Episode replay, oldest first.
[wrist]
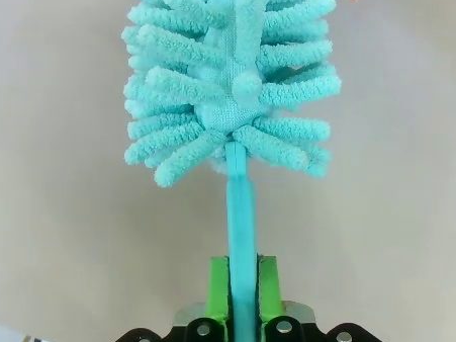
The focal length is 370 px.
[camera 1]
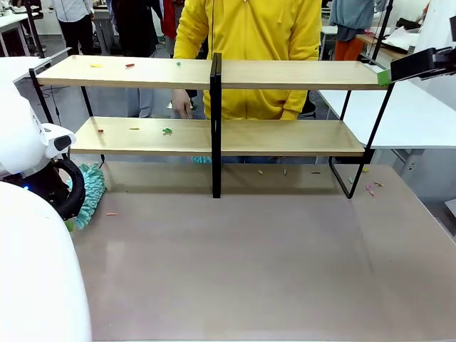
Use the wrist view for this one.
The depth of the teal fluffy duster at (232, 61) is 11.9 centimetres.
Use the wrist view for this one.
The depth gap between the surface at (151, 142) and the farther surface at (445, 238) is 13.6 centimetres.
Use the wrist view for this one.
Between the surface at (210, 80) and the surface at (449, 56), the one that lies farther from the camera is the surface at (449, 56).
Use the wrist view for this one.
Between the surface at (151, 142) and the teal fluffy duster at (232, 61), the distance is 4.2 centimetres.
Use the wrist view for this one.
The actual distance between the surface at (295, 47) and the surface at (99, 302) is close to 25.8 centimetres.
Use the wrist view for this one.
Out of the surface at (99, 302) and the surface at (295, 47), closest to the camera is the surface at (295, 47).
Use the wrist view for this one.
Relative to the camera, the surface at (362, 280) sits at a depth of 27.9 centimetres.
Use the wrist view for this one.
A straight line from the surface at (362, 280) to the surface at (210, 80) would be 23.0 centimetres long.
